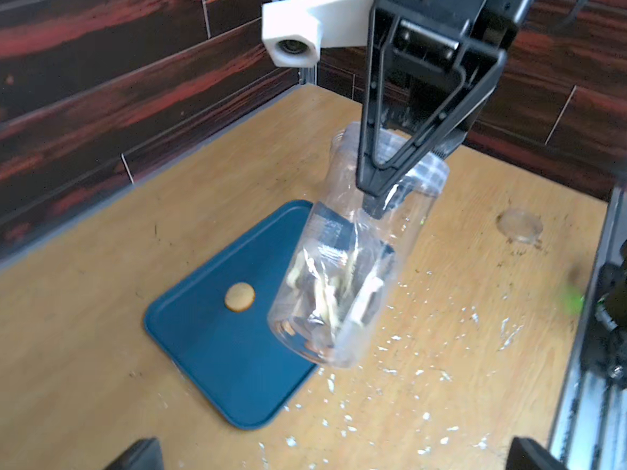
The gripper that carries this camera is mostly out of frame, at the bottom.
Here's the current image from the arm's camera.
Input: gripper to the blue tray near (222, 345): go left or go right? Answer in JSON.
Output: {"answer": "left"}
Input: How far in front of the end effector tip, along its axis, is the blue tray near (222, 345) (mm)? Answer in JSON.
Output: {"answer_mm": 287}
